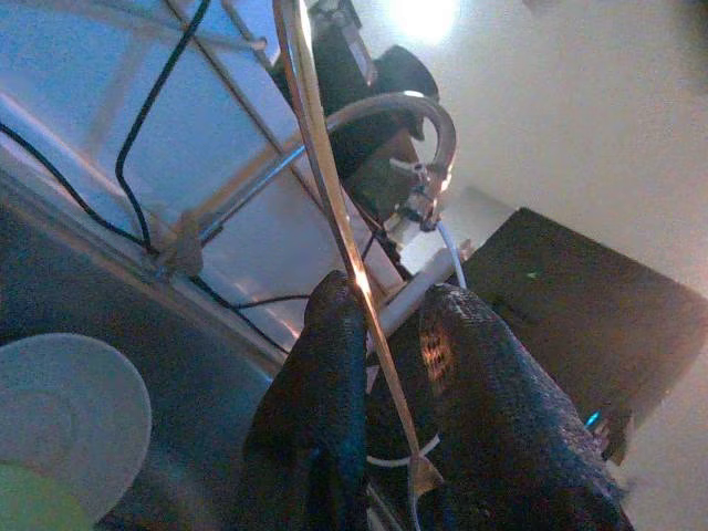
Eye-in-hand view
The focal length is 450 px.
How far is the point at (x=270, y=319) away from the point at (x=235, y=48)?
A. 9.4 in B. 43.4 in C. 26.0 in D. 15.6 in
D
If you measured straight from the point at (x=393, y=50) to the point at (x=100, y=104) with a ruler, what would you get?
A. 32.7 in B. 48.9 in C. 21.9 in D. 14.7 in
C
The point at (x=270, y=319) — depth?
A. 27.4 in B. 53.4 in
A
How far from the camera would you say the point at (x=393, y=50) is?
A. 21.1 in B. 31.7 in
B
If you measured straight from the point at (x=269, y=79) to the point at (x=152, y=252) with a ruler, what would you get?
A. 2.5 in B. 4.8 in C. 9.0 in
C
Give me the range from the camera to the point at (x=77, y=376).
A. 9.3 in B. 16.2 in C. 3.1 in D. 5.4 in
B
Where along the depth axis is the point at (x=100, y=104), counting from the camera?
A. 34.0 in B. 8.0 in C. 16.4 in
C
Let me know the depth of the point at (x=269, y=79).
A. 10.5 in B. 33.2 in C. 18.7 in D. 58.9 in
C
